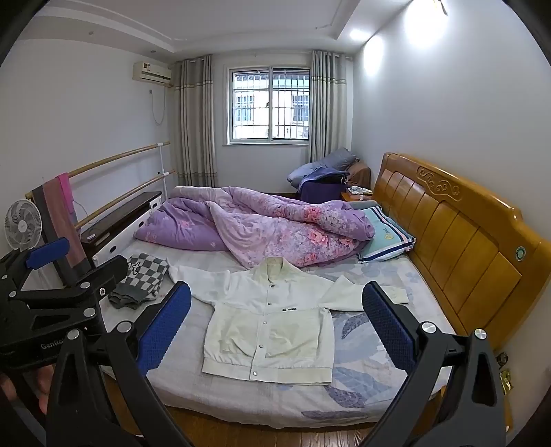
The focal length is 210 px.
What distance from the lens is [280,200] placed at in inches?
64.59

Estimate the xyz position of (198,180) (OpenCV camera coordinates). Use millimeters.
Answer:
(-1410, -797, 3654)

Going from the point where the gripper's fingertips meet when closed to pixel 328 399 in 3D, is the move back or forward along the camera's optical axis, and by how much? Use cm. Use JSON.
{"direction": "forward", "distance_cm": 38.8}

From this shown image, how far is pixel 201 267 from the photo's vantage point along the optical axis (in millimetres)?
1188

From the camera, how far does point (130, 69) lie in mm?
1885

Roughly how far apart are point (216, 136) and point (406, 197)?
10.543 ft

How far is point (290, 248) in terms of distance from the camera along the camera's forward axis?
1.203 metres

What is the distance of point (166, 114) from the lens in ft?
10.264

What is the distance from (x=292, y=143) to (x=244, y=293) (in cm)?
300.6

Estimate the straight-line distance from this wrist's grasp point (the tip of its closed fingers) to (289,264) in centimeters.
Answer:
101.5

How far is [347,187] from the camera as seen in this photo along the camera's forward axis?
2.504 meters

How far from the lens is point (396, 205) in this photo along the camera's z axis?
147.4 centimetres

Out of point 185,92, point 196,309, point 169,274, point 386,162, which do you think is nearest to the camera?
point 196,309

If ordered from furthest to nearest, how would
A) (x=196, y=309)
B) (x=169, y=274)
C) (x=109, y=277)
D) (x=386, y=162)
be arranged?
(x=386, y=162) → (x=169, y=274) → (x=196, y=309) → (x=109, y=277)

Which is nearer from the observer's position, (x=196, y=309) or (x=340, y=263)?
(x=196, y=309)

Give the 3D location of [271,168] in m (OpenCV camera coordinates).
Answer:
(-0.084, -0.965, 3.604)

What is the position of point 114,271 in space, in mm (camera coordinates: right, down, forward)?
(-113, 33, 114)

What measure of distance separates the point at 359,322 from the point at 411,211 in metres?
0.892

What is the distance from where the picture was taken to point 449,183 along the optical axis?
0.891 metres

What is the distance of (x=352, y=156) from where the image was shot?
9.034 ft

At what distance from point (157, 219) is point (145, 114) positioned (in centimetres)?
229.7

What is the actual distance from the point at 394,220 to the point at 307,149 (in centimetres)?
235.9

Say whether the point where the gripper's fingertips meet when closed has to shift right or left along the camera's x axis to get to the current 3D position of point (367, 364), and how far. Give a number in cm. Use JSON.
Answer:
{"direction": "right", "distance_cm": 34.6}

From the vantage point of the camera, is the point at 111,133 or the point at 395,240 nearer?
the point at 395,240

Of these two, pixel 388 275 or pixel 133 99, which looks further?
pixel 133 99

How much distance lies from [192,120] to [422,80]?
3.455 metres

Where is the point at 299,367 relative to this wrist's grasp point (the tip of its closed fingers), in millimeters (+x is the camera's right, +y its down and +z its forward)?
(82, 483, 507)
